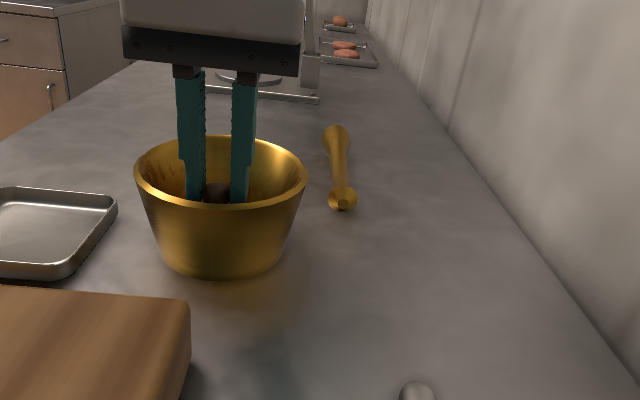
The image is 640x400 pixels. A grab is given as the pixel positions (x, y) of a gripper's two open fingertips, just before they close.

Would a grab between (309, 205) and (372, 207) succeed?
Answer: Yes

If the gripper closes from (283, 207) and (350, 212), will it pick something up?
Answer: No

